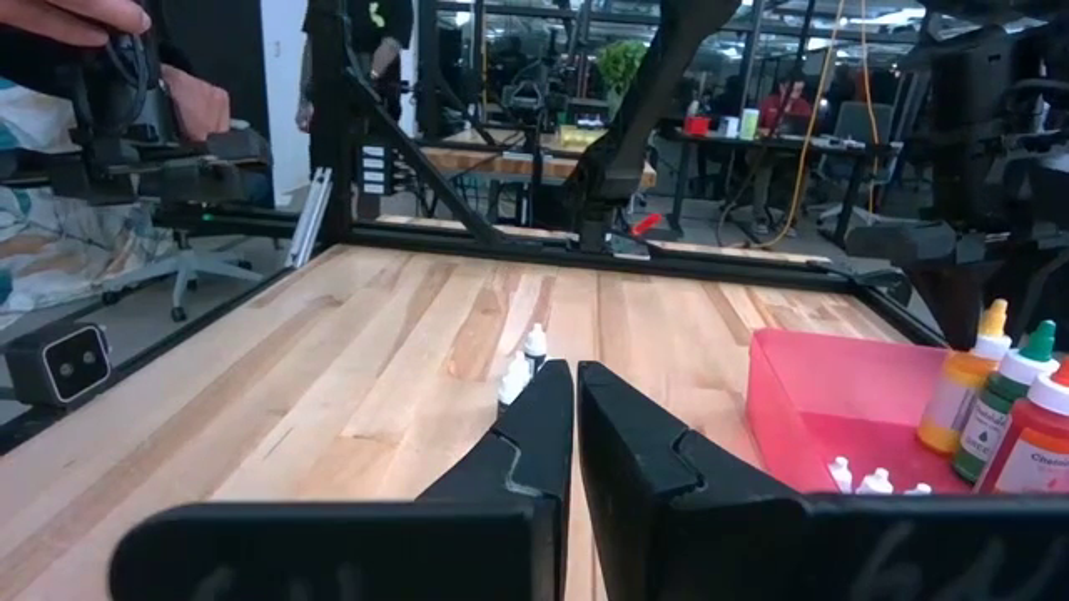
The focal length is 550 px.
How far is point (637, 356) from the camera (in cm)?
52.1
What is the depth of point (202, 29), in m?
2.852
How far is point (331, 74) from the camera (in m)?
0.699
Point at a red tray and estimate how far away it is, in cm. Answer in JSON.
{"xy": [841, 389], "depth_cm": 44.0}
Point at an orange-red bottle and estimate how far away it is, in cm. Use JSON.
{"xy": [1029, 461], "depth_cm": 32.0}
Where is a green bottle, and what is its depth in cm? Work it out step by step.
Pixel: (1029, 361)
Opposite edges: (955, 468), (1055, 328)
Apparent size = sqrt((1055 - 955)^2 + (468 - 328)^2) = 172 px
True size ≈ 11.2 cm
Distance = focal length * true size / apparent size = 550 * 11.2 / 172 = 35.8 cm
